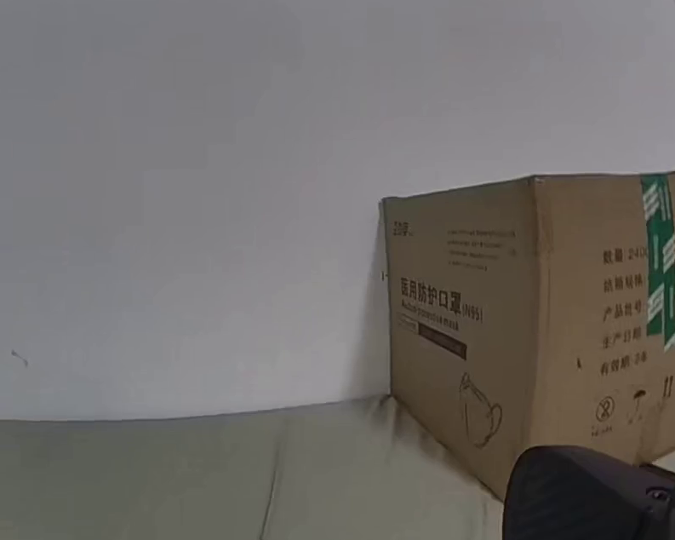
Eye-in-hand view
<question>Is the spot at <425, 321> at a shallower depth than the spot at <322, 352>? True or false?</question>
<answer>true</answer>
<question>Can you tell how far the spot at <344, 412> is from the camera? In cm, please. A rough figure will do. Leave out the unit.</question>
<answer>112</answer>
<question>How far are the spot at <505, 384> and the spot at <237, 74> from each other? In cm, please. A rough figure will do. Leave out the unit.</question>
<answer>89</answer>
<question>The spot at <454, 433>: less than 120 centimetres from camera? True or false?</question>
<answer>true</answer>
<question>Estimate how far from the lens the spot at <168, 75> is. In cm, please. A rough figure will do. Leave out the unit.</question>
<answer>104</answer>
